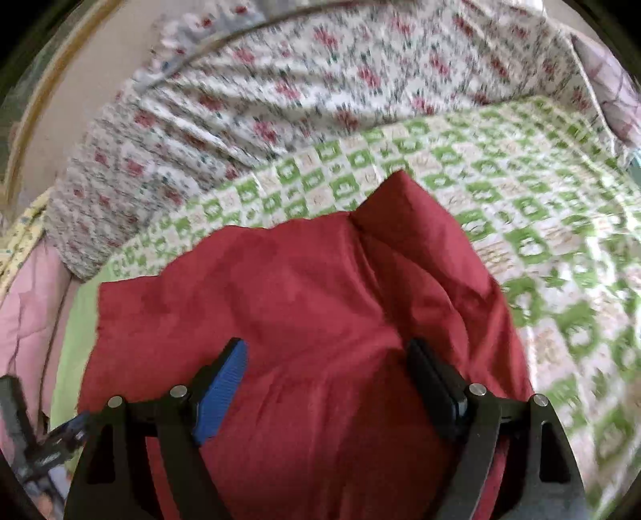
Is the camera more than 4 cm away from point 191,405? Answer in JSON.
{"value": true}
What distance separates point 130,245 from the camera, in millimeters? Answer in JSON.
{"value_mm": 471}
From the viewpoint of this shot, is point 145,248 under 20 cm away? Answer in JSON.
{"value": false}
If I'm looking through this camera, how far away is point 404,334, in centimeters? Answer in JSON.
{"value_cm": 11.3}
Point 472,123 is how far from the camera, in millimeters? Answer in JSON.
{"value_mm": 318}
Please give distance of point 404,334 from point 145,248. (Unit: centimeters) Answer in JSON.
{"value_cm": 58.6}
